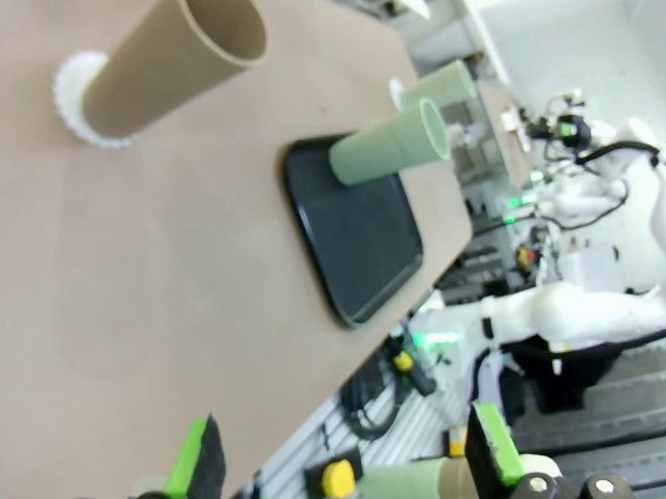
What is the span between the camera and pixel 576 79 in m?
3.52

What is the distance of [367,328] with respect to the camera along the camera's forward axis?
63.9 cm

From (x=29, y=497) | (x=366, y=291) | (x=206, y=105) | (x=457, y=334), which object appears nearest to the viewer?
(x=29, y=497)

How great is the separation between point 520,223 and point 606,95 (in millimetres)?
1795

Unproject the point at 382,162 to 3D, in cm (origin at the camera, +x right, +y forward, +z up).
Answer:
(6.7, 59.8, 11.6)

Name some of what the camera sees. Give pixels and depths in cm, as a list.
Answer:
- tray (356,228): 68.0 cm

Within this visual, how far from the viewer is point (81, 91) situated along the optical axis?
1.140 feet

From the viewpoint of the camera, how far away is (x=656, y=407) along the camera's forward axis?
2.81 metres

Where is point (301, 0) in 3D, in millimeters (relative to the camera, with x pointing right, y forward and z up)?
(-50, 747, 458)

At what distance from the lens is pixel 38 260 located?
300 millimetres

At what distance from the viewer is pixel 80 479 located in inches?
10.90

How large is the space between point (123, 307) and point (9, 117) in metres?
0.20

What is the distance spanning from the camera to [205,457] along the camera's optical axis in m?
0.12

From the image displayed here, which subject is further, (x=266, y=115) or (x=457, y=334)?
(x=457, y=334)

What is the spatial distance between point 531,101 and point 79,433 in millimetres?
4332

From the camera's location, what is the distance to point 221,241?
48.2 cm

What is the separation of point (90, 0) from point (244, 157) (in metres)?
0.27

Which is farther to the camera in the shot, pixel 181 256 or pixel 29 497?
pixel 181 256
